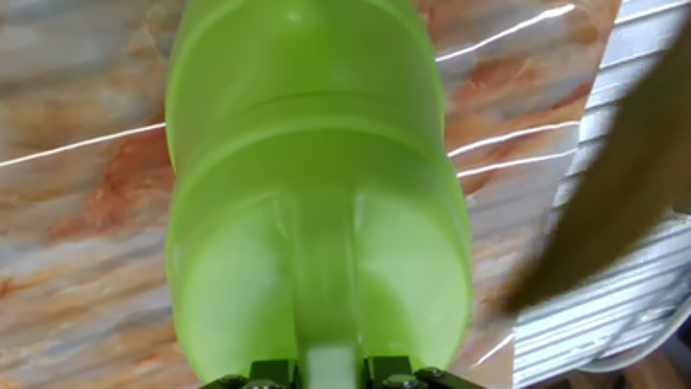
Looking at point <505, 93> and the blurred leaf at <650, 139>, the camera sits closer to point <505, 93>.
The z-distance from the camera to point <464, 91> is 0.509 m.
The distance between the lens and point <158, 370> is 0.643 m.
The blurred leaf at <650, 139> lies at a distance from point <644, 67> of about 0.102 m.
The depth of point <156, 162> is 0.460 m.
